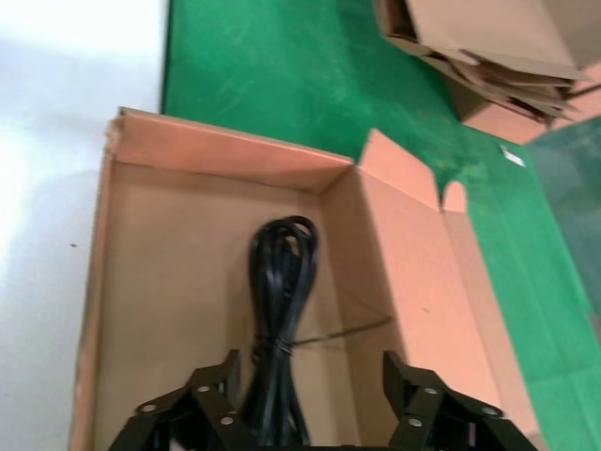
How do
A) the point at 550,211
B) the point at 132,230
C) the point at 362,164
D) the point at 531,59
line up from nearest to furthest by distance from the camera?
the point at 132,230, the point at 362,164, the point at 531,59, the point at 550,211

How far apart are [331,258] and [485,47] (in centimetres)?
27.1

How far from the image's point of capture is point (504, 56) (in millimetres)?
366

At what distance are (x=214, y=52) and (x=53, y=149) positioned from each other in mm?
180

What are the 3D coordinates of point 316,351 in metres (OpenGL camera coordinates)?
(0.011, -0.093, -0.274)

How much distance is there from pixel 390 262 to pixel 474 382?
144 mm

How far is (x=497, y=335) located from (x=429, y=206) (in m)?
0.154

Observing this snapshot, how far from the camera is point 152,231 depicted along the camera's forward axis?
0.247 m

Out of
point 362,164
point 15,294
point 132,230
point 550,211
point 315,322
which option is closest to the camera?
point 15,294

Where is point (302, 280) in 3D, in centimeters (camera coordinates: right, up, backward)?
(0.0, -3.7, -25.9)

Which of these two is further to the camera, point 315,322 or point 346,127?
point 346,127

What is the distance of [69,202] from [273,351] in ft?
0.542

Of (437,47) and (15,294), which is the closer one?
(15,294)

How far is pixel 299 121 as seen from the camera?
1.223ft

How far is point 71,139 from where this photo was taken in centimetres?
25.9

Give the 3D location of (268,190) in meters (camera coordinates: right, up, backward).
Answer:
(-0.029, 0.032, -0.313)

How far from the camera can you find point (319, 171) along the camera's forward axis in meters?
0.308

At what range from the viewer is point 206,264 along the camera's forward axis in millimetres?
258

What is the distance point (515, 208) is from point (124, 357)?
1.755 feet

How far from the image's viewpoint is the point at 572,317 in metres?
0.485

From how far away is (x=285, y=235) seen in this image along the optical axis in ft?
0.927

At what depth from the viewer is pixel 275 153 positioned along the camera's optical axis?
0.915 ft

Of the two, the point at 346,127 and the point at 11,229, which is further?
the point at 346,127
